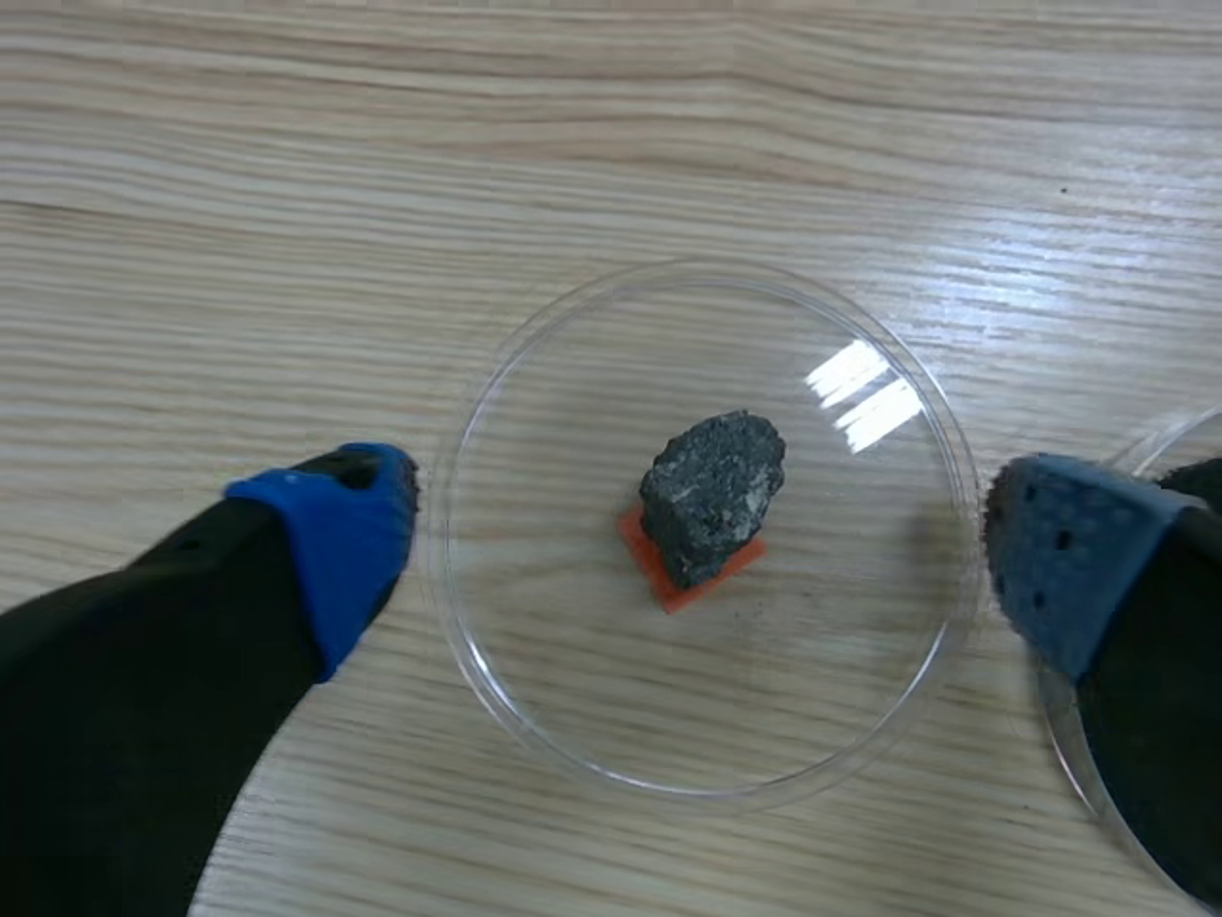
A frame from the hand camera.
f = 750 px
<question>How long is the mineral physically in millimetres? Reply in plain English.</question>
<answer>Looks like 28 millimetres.</answer>
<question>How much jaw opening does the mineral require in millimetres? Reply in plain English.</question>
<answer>Best guess: 20 millimetres.</answer>
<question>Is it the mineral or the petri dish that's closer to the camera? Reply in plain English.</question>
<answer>The mineral is in front.</answer>
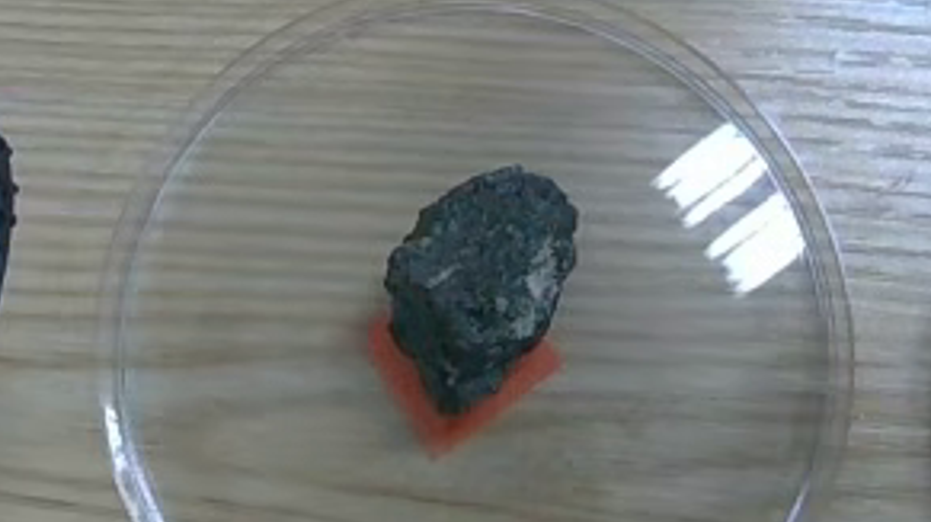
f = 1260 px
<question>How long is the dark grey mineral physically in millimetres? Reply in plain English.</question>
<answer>Looks like 28 millimetres.</answer>
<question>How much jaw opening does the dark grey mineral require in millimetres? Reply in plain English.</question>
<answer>Best guess: 20 millimetres.</answer>
